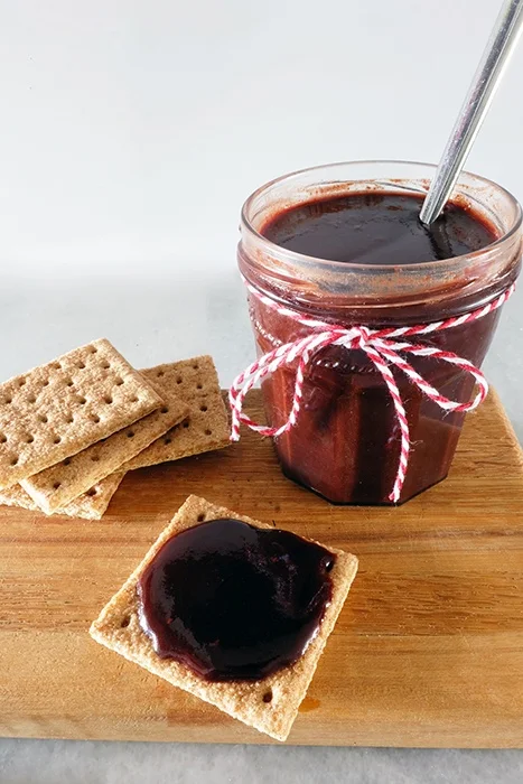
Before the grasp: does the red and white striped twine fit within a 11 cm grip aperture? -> yes
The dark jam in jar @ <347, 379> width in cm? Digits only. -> 7.0
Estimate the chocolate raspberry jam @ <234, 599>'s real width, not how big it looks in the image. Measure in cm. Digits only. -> 5.6
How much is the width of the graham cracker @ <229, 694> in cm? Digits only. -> 5.9
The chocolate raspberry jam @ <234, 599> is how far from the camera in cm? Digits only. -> 32.5
